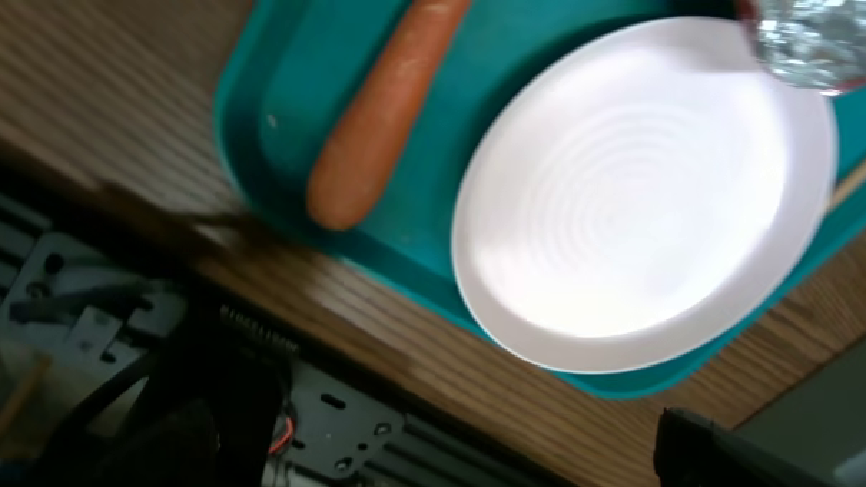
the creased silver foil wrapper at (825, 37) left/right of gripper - Right.
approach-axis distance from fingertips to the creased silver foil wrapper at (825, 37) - 114 millimetres.
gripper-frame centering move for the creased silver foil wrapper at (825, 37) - Right by 141 millimetres / up by 71 millimetres.
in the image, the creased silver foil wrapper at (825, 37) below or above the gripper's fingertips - Above.
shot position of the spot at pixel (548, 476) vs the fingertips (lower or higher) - Lower.
